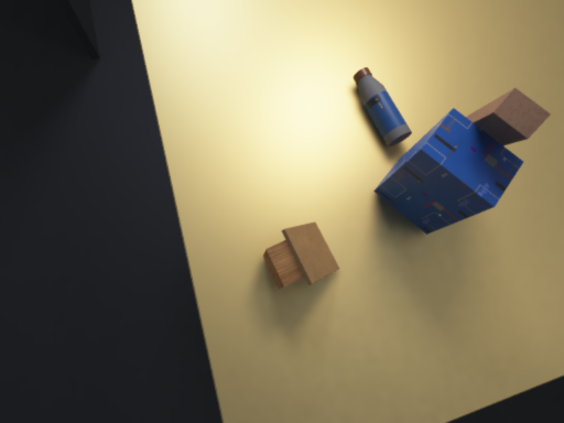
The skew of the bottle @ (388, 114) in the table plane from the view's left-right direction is 64°.
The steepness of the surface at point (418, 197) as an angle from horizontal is 90°.
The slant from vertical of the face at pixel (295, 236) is 45°.
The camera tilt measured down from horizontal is 72°.
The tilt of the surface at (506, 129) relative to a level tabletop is 66°.
